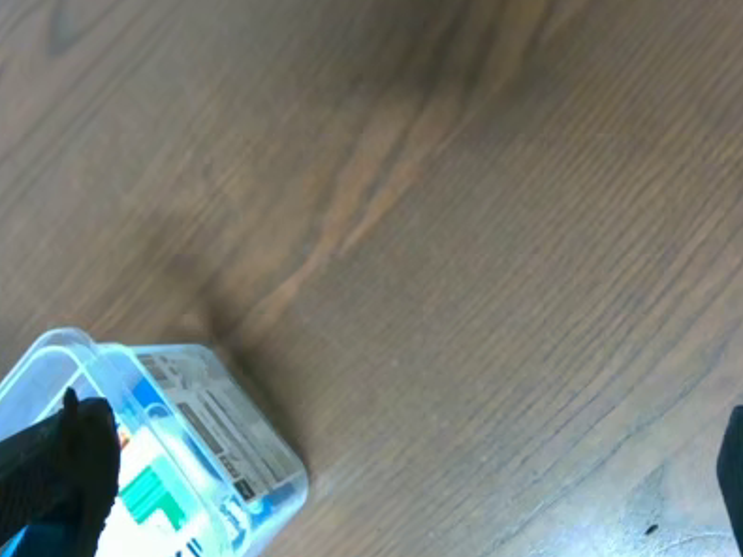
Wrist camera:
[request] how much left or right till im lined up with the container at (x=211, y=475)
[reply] It comes to 9.3 centimeters to the left.
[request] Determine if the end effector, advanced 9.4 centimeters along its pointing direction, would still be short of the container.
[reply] yes
